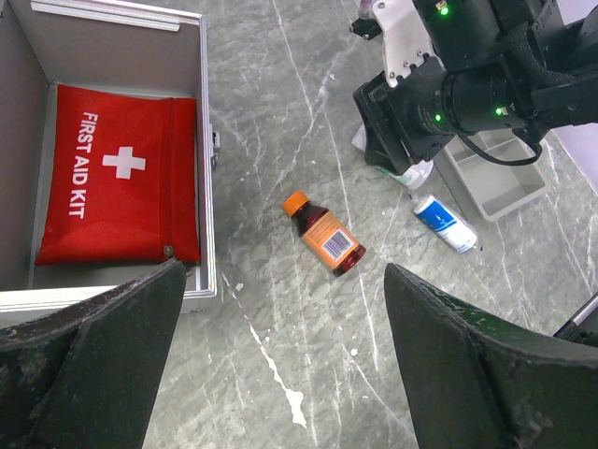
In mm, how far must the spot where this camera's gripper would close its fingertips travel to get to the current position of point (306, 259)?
262

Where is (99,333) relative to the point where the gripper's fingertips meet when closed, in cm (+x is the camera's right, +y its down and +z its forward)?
(-5.0, 0.7, -6.1)

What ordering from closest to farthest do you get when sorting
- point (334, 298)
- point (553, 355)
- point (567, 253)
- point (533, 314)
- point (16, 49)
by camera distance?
point (553, 355)
point (16, 49)
point (334, 298)
point (533, 314)
point (567, 253)

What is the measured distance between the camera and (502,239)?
1.655 ft

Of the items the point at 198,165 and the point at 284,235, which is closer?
the point at 198,165

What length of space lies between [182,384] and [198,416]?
0.032 metres

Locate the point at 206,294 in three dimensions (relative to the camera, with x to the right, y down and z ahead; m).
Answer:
(-0.063, 0.046, 0.252)

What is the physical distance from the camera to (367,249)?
43.7 centimetres

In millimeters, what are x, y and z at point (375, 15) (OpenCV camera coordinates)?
(67, -182, 313)

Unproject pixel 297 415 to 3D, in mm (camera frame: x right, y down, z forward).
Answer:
(0, 185, 357)

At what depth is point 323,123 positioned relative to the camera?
1.560 feet

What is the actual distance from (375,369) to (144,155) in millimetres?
324

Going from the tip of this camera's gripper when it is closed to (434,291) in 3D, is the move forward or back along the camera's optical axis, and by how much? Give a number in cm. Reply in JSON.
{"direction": "back", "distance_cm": 4.0}

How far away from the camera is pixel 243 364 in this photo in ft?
1.173

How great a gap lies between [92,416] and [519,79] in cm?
29.8

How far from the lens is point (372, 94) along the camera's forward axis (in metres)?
0.341

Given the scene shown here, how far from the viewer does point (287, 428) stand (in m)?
0.351

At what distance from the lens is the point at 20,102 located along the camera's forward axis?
0.311m

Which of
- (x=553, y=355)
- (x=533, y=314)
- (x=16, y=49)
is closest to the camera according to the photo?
(x=553, y=355)

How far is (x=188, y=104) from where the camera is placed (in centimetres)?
39.6

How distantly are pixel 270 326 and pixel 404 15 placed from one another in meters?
0.317

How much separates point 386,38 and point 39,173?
34.9cm

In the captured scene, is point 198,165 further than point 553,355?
Yes

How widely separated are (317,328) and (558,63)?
30.4cm

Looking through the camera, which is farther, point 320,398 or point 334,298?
point 334,298

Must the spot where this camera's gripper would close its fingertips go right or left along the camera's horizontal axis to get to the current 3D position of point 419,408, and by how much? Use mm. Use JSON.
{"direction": "right", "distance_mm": 35}

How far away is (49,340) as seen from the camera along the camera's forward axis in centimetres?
7.2
